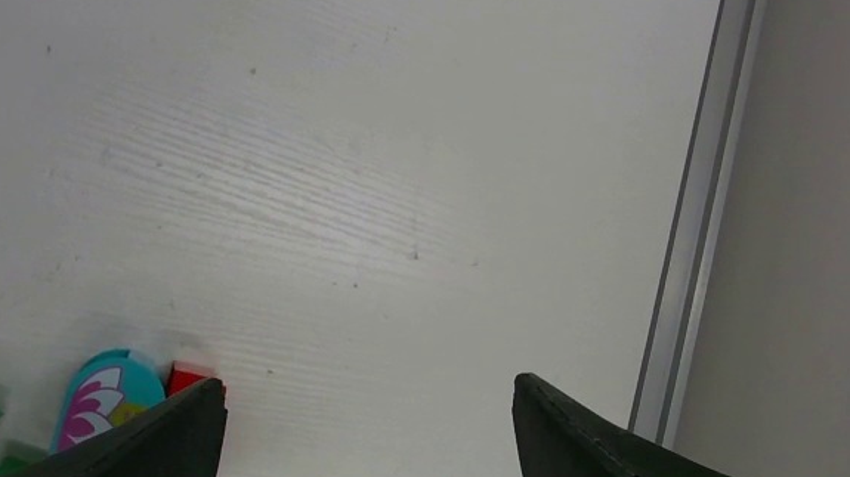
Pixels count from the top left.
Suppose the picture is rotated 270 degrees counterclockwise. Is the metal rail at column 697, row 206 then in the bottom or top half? bottom
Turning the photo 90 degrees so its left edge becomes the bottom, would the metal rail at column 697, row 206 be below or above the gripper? above
